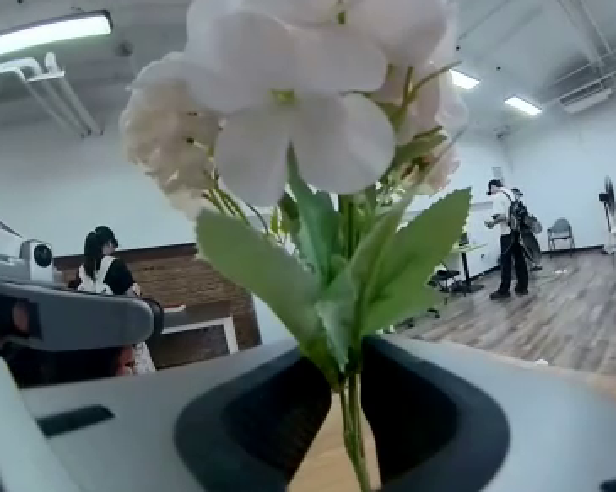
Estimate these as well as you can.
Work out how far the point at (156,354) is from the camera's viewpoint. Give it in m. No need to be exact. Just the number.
2.61
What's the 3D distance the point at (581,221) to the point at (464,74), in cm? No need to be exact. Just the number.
402
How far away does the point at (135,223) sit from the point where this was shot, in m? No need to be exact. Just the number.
2.56
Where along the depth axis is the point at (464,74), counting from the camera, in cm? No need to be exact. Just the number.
214
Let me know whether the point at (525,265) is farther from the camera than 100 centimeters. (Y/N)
Y.
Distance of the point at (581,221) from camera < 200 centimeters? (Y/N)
N.
